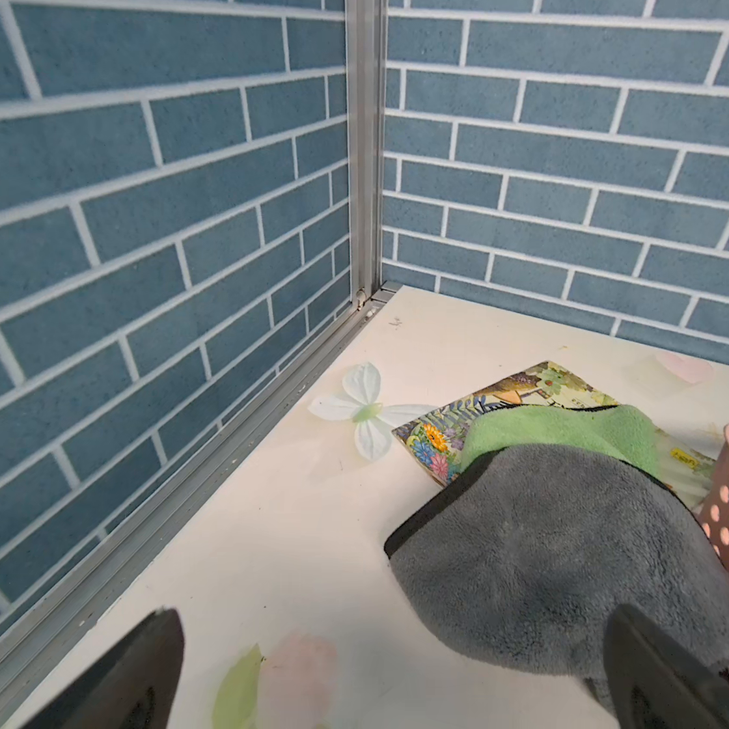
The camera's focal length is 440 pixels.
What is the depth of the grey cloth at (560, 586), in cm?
22.6
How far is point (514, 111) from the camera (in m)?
0.444
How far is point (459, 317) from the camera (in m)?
0.496
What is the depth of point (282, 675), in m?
0.221
